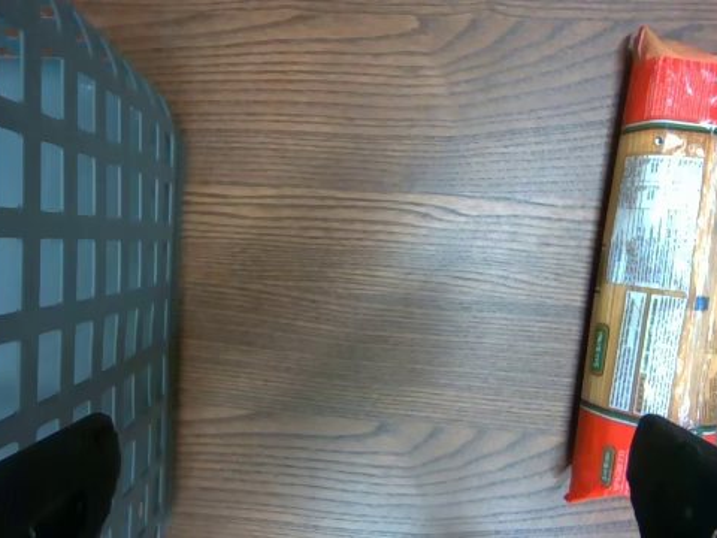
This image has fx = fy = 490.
range delta the spot at pixel 429,229 minus the spot at pixel 115,357: 8 centimeters
closer: the spot at pixel 220,168 or the spot at pixel 56,224: the spot at pixel 56,224
the spot at pixel 72,326 range from camera: 21 centimeters
nearer to lens (the spot at pixel 0,360 / the spot at pixel 115,62): the spot at pixel 0,360
